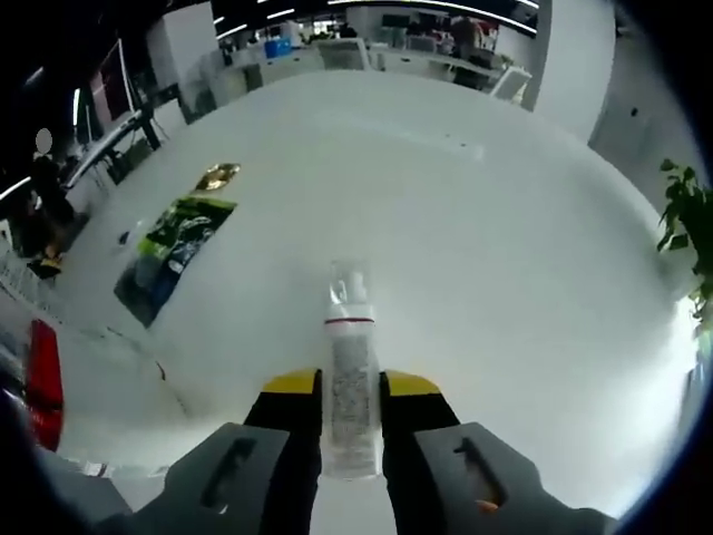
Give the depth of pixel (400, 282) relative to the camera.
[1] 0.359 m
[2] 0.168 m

[2] 0.168 m

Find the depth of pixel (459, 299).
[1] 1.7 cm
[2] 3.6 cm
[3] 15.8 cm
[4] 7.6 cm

[3] 15.8 cm

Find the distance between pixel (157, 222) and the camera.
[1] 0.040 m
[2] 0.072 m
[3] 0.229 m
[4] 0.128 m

[3] 0.229 m

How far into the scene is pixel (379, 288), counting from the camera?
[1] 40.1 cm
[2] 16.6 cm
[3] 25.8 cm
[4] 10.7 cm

[2] 16.6 cm

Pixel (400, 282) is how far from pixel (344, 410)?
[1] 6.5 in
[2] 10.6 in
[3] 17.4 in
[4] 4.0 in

[4] 4.0 in

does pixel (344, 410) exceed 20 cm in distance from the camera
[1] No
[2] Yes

[1] No

